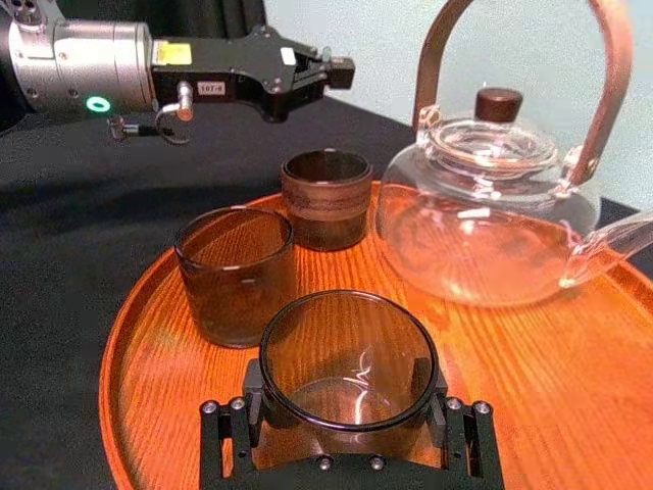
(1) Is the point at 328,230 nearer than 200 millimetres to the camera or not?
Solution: no
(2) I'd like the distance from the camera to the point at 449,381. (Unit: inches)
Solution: 8.5
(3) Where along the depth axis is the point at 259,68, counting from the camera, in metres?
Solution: 0.282
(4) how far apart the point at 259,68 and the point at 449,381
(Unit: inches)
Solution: 9.4
